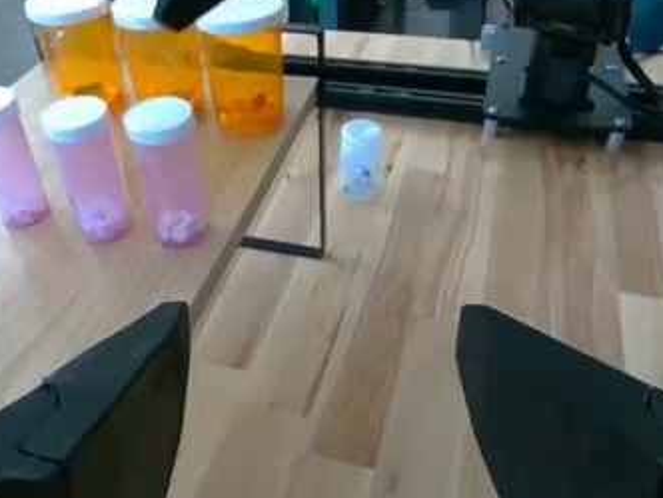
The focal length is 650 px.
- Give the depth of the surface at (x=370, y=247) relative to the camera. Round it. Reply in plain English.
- Around 50 cm.
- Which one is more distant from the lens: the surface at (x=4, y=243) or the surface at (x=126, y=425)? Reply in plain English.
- The surface at (x=4, y=243) is farther.
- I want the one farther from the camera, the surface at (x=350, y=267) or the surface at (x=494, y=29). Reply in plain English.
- I'd go with the surface at (x=494, y=29).
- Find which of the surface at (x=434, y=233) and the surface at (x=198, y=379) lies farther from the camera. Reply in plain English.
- The surface at (x=434, y=233) is farther.
